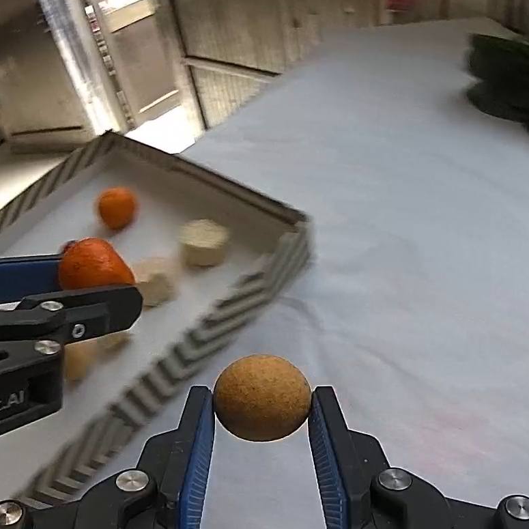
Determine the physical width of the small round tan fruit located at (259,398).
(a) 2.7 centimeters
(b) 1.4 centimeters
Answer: a
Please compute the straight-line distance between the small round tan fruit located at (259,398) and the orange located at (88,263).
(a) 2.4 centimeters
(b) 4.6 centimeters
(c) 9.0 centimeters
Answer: c
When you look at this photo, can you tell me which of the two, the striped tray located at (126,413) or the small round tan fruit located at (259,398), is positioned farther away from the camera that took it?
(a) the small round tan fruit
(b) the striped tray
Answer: b
